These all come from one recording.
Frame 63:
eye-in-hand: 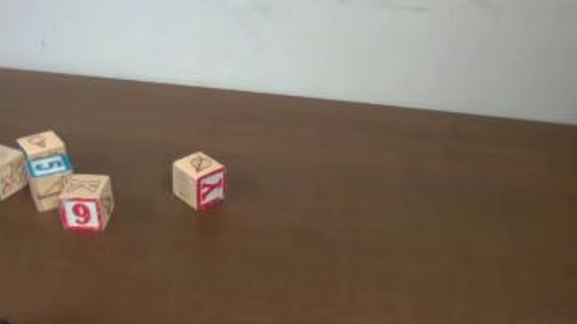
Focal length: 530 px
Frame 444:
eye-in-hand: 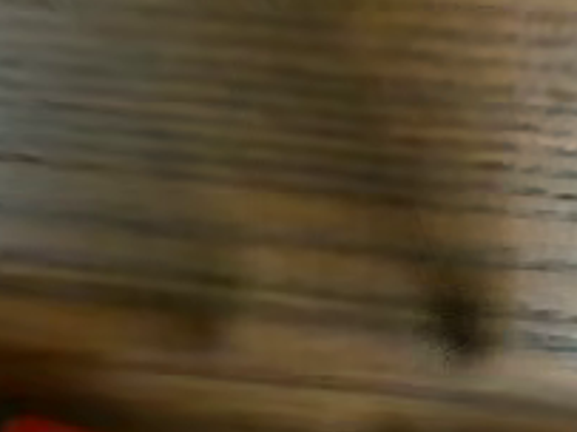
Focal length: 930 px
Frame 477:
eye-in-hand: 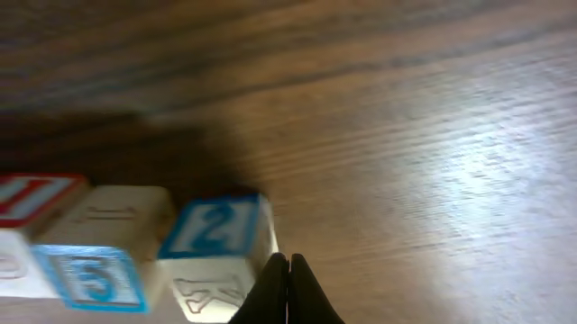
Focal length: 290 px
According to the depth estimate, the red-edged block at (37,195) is 97 mm from the camera.
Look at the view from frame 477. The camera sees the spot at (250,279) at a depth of 83 mm.
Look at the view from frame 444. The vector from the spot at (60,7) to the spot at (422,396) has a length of 60 mm.
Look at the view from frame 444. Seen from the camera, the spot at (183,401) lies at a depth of 118 mm.
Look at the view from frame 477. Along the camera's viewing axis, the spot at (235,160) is 101 mm out.
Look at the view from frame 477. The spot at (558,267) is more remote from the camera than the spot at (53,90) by 21 mm.
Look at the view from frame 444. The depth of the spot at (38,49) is 93 mm.
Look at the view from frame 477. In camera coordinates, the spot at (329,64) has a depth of 85 mm.
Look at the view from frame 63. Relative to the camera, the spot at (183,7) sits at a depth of 597 mm.
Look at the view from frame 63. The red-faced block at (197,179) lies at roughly 404 mm from the camera.
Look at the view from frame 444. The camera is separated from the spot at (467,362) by 106 mm.
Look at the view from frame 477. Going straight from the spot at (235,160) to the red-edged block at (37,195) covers 67 mm.
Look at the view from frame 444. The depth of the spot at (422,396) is 111 mm.
